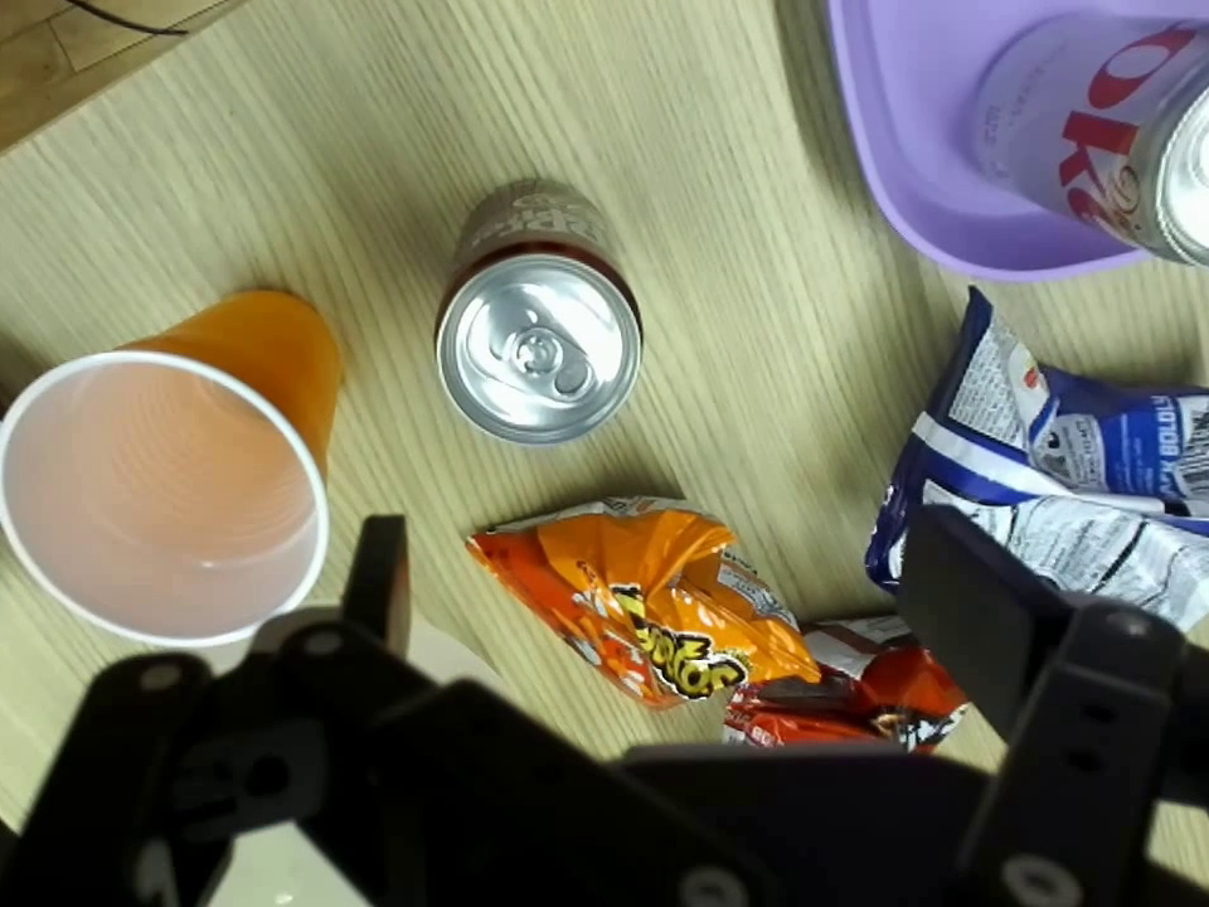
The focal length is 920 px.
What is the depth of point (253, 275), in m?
0.35
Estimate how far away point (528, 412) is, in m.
0.25
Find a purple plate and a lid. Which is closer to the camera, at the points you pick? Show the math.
Purple plate: at (970, 224), depth: about 31.7 cm
Lid: at (539, 342), depth: about 24.2 cm
Compare the depths: 24.2 < 31.7
Closer: lid
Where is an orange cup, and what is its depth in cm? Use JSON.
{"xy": [164, 436], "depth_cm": 31.7}
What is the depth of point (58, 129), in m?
0.33
